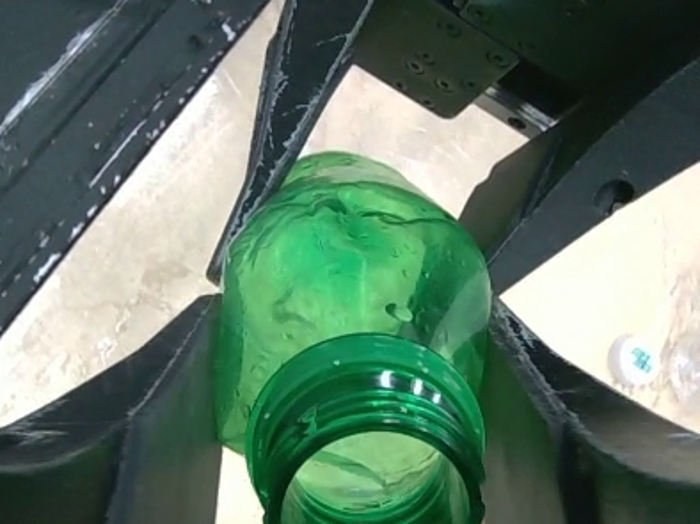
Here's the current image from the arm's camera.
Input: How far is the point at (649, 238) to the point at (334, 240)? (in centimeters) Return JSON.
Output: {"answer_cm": 40.7}
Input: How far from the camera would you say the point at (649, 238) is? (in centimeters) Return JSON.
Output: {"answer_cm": 47.1}
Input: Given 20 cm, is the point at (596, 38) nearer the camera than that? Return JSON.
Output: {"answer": true}
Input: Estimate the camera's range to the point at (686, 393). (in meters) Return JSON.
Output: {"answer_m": 0.454}
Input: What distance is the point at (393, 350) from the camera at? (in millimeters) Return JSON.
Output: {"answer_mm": 101}
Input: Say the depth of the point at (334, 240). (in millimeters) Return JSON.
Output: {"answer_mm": 121}
